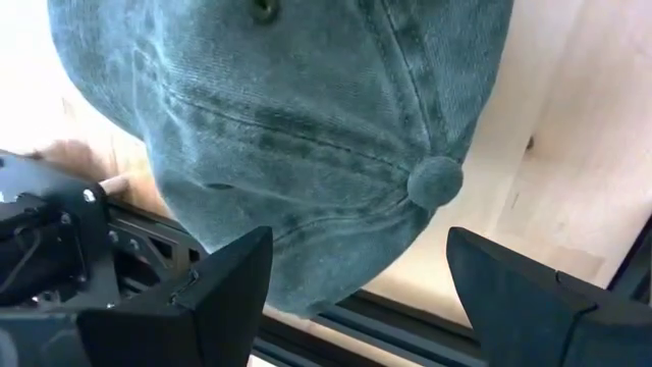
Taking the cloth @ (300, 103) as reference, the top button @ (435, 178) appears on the right side in the photo.
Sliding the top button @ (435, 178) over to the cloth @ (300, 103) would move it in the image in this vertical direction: up.
